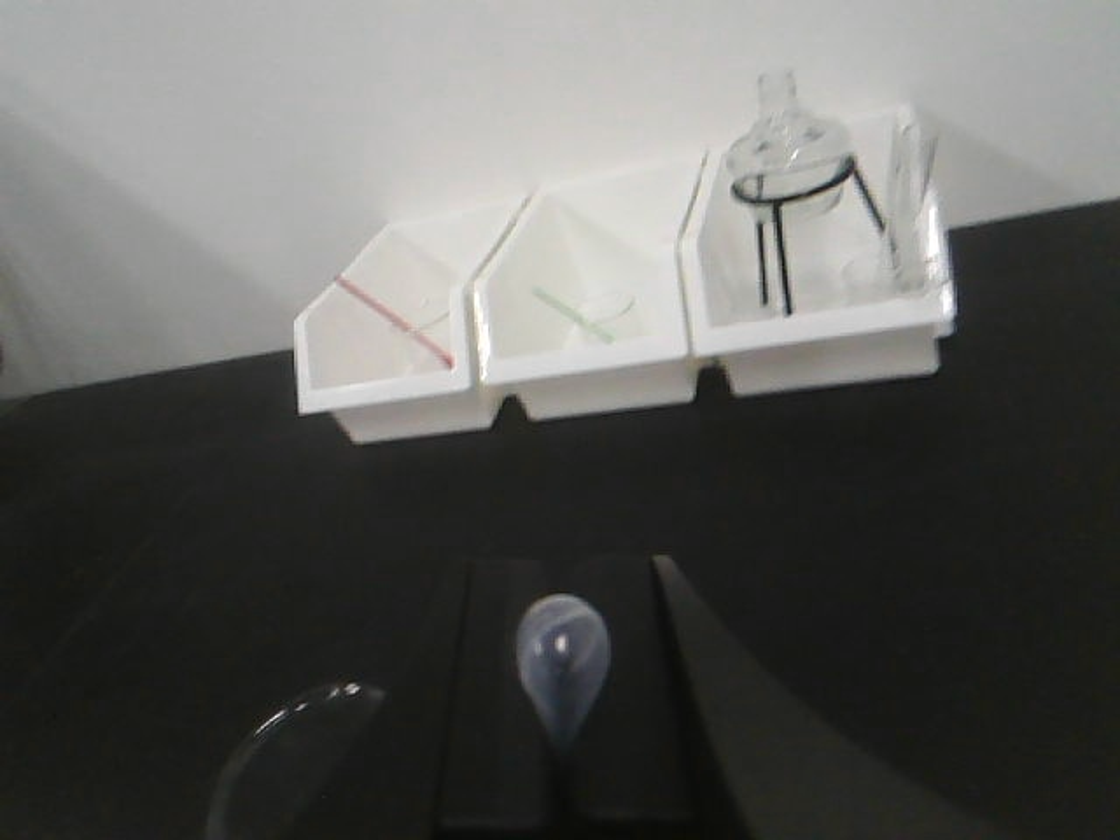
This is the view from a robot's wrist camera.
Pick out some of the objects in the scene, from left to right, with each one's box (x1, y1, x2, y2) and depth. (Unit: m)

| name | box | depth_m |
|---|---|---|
| clear glass vessel | [205, 682, 385, 840] | 0.339 |
| white plastic bin | [294, 201, 522, 443] | 0.756 |
| white plastic bin | [474, 154, 702, 418] | 0.755 |
| white plastic bin | [681, 107, 956, 396] | 0.522 |
| clear glass vessel | [724, 70, 854, 217] | 0.545 |
| black metal tripod stand | [732, 154, 886, 315] | 0.561 |
| clear glass cylinder | [882, 122, 936, 294] | 0.541 |

